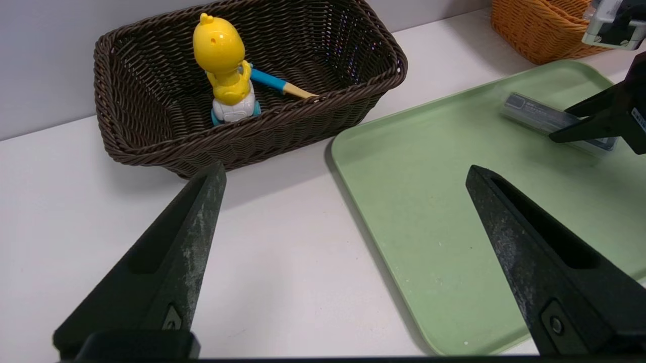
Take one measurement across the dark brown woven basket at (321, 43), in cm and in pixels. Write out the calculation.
Physical span ≈ 30.3 cm
Edges: (97, 111), (401, 50)
Apparent span = √((401 - 97)² + (111 - 50)²) = 310 px
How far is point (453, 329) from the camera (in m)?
0.282
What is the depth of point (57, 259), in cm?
33.6
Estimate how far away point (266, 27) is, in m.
0.416
